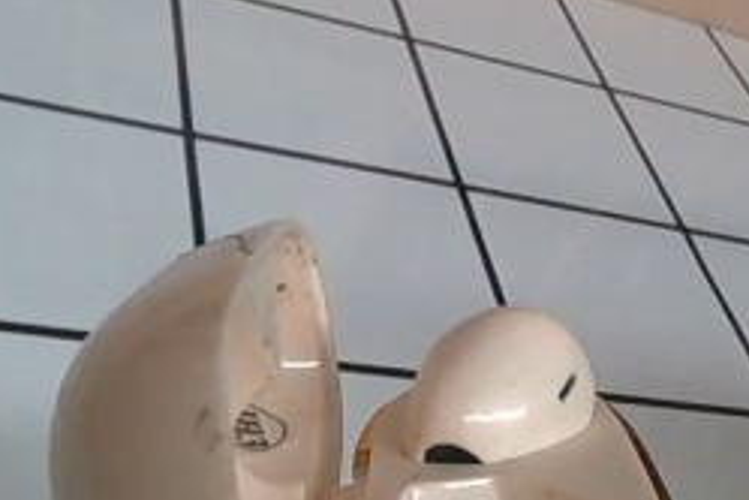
Which of the earbud at <503, 390> or the lid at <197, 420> could be slid left, as the camera sees it, without getting any closer to the other?
Answer:
the lid
Would the lid have to shift left in the image to move horizontally toward the earbud at <503, 390>?
Answer:
no
